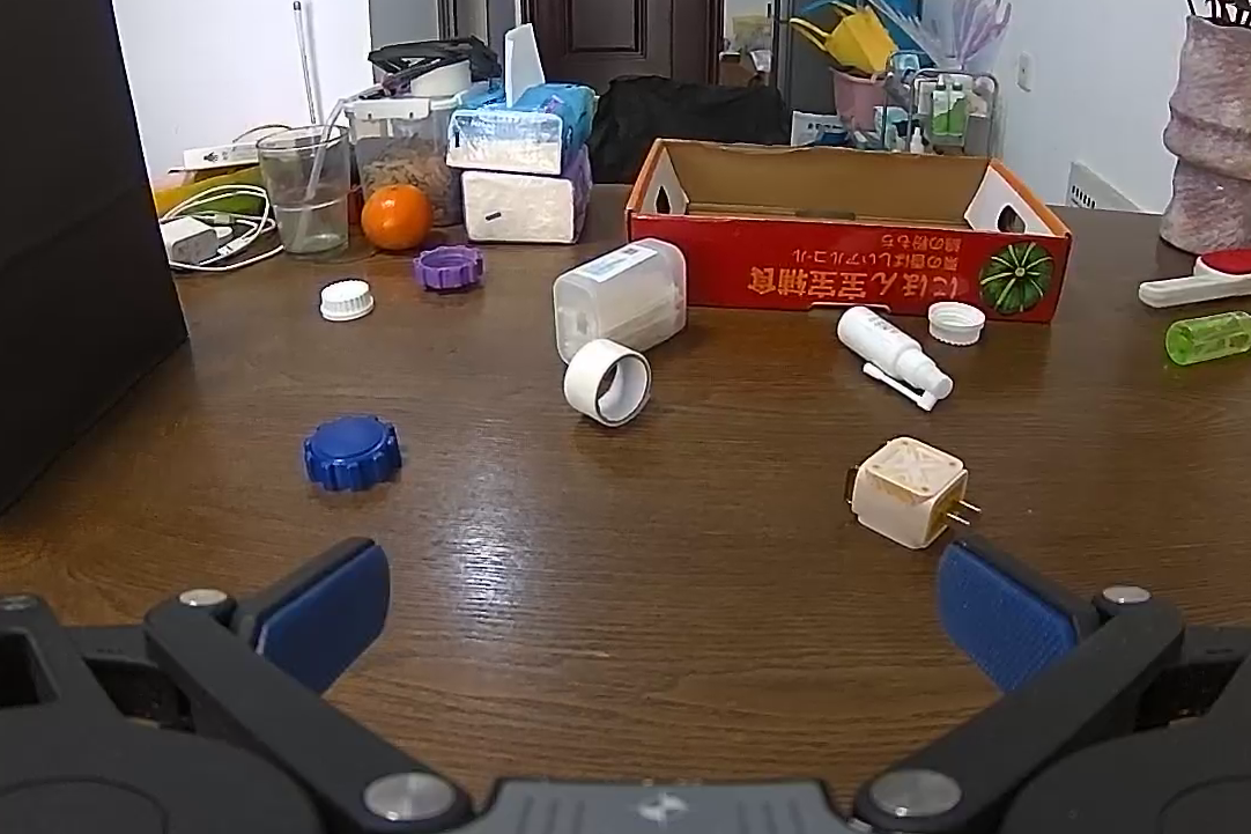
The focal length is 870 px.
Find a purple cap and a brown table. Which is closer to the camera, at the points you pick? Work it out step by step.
Purple cap: at (449, 270), depth ~ 66.5 cm
Brown table: at (672, 603), depth ~ 37.4 cm
Depths: 37.4 < 66.5
Closer: brown table
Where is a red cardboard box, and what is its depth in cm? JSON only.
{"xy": [845, 267], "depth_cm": 62.6}
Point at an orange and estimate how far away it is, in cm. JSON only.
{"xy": [397, 218], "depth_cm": 73.7}
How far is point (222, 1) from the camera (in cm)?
276.1
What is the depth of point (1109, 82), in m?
1.564
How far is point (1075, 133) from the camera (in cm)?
175.1
